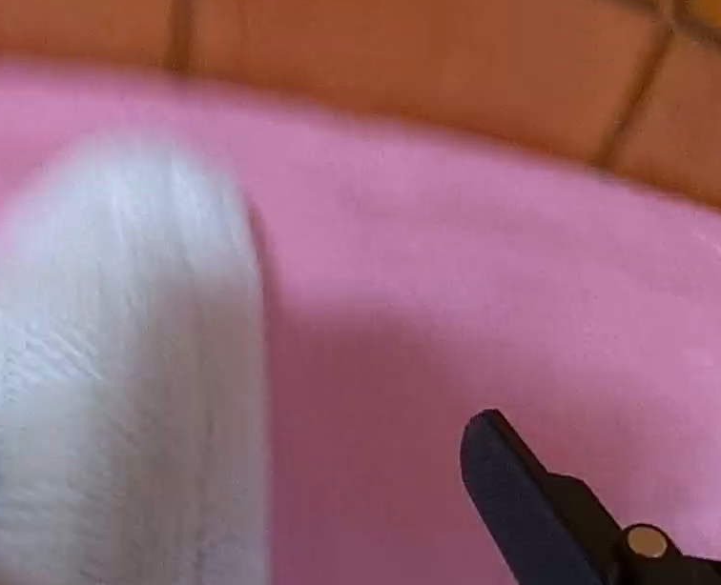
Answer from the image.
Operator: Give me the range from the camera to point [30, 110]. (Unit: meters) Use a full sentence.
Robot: The estimated depth of point [30, 110] from the camera is 0.269 meters.
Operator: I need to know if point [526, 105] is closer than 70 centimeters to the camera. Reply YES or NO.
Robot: YES.
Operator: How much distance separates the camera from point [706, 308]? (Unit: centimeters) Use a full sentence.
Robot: From the viewpoint of this photo, point [706, 308] is 39.5 centimeters away.
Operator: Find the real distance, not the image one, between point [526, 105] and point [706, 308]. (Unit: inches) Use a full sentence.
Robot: The distance from point [526, 105] to point [706, 308] is 8.1 inches.
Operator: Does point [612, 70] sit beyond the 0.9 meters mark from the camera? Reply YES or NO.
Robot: NO.
